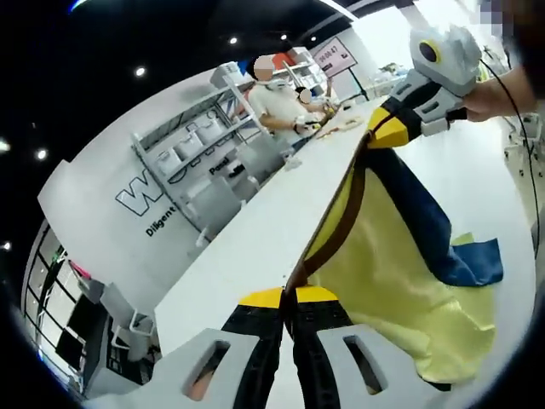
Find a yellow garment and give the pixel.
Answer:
(392, 280)

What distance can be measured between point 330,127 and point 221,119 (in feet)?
6.824

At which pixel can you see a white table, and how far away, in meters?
[246, 255], 0.607 meters

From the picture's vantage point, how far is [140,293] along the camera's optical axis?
1664 mm

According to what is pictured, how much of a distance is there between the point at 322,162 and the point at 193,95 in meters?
2.689

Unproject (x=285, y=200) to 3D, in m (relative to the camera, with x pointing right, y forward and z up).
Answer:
(0.037, 0.771, 0.015)

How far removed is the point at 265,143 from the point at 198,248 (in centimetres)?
170.7

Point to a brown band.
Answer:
(335, 231)

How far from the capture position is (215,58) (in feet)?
7.766

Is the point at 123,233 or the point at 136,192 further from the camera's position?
the point at 136,192

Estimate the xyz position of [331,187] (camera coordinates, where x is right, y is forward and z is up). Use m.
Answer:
(0.200, 0.638, 0.062)

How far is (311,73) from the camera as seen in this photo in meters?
3.505

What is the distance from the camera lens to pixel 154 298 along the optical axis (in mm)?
1794

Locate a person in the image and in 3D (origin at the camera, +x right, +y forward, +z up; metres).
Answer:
[278, 98], at (0.009, 1.260, 0.837)

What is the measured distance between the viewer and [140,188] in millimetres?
1890

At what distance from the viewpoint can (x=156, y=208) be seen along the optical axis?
202.9cm

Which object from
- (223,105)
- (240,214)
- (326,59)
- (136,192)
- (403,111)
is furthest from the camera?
(223,105)

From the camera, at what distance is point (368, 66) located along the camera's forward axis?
346.6cm

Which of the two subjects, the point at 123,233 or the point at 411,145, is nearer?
the point at 411,145

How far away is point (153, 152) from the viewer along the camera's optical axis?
6.581 ft

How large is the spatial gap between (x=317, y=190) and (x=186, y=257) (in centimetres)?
222.9
